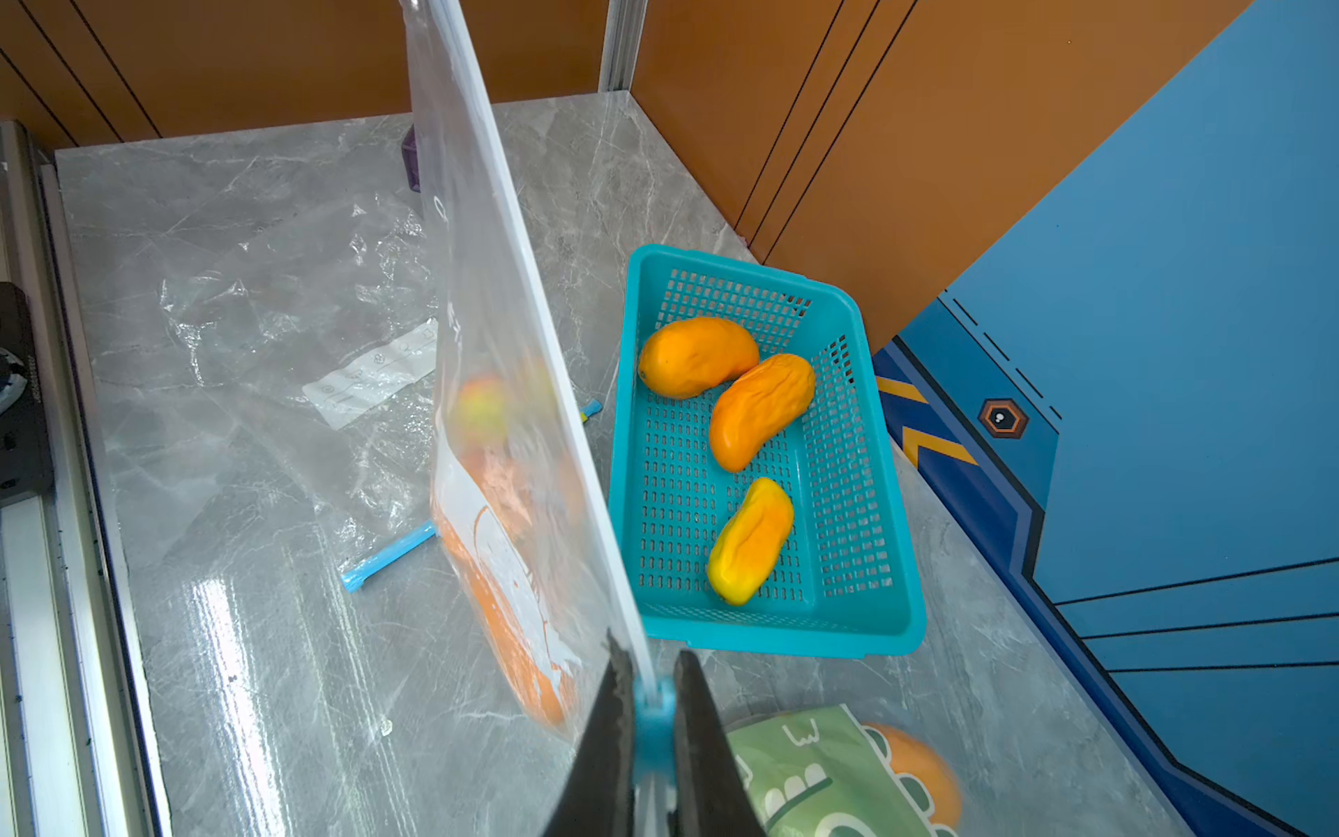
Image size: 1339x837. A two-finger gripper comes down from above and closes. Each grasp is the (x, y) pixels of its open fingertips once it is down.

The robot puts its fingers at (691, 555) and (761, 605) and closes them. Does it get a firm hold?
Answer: No

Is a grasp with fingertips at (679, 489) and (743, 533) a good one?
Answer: No

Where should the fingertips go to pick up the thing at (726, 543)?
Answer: [[705, 518], [780, 576]]

